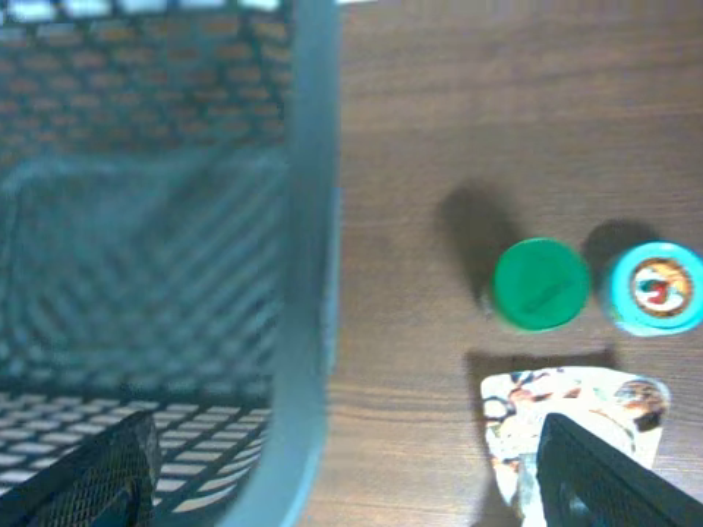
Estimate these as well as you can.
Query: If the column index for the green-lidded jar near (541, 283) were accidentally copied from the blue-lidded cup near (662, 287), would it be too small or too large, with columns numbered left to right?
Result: too large
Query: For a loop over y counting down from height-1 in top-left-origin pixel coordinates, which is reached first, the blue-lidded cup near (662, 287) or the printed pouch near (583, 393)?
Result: the printed pouch
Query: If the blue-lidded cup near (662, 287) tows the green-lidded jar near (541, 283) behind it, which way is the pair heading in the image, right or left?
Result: right
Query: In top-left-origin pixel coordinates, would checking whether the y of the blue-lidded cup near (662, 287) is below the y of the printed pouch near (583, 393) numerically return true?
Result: yes
